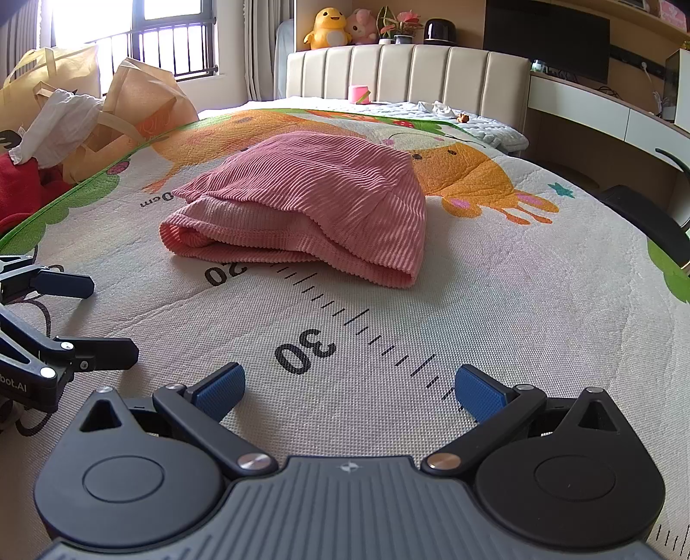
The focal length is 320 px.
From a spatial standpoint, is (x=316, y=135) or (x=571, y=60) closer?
(x=316, y=135)

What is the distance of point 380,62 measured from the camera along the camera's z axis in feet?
4.332

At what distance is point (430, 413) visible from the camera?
138 mm

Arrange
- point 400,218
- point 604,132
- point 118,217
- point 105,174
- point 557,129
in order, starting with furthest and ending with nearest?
point 557,129 → point 604,132 → point 105,174 → point 118,217 → point 400,218

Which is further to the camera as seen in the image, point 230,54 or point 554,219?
point 230,54

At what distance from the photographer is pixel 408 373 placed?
0.157 metres

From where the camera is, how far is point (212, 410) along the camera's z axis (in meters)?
0.099

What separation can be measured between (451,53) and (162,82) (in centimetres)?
121.4

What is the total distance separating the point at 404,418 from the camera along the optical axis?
13.7 cm

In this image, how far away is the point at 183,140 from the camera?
1.379ft

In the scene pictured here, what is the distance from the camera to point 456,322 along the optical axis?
18.5 cm

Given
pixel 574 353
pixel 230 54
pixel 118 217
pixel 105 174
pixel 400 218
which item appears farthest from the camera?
pixel 230 54

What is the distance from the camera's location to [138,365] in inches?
6.08

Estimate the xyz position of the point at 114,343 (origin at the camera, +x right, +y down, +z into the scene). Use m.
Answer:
(-0.125, 0.027, 0.138)

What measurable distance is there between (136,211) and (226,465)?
36.2 cm

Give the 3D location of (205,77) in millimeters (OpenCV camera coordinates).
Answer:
(-1164, -1747, 2001)

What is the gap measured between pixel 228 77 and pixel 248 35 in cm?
41.9

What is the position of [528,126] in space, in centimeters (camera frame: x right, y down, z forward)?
(79.7, -73.4, 113.0)

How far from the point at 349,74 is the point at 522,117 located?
934 millimetres

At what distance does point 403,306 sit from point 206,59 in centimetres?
285.2

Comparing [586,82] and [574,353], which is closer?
[574,353]

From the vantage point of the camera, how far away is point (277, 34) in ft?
6.649

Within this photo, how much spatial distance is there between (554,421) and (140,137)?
2.343 feet
